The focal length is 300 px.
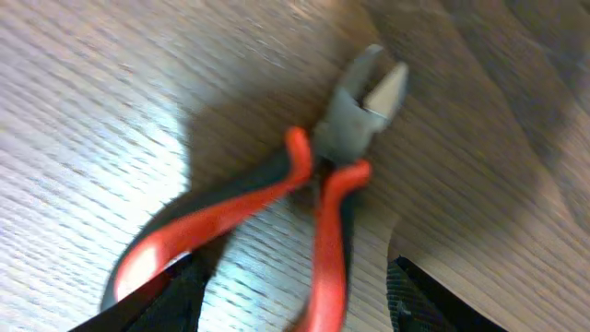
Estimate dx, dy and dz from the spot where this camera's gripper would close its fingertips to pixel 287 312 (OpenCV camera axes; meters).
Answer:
(-0.003, 0.017, 0.009)

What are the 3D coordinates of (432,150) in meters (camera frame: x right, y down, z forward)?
(0.040, -0.005, 0.088)

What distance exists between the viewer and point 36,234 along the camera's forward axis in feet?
0.30

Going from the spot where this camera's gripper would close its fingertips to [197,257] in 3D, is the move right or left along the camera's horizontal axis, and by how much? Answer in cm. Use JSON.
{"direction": "left", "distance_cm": 2.9}

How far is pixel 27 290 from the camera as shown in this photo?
3.84 inches

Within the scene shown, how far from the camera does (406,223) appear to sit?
0.312ft

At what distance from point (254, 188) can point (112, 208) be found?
4.5 centimetres

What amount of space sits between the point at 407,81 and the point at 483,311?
0.289ft

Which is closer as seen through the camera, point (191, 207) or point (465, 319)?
point (465, 319)

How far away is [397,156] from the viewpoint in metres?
0.09

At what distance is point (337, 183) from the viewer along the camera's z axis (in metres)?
0.08

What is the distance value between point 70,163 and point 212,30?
0.183 feet

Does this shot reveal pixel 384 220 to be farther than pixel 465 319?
Yes

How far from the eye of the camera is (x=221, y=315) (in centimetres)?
10.4

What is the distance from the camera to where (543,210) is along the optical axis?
95 mm

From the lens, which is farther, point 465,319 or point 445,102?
point 445,102

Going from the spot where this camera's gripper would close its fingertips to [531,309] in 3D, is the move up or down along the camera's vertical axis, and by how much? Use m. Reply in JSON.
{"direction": "down", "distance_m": 0.018}

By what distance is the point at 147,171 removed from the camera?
8.7 cm

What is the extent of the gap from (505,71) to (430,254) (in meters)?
0.06

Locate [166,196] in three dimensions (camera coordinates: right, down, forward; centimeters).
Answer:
(-3.9, 0.9, 8.9)

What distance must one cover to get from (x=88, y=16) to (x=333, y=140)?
0.07 meters

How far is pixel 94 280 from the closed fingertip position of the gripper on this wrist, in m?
0.07

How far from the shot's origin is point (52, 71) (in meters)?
0.08

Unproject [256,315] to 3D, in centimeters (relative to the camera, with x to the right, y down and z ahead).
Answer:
(-1.4, 5.2, 10.4)

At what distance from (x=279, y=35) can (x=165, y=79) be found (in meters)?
0.03
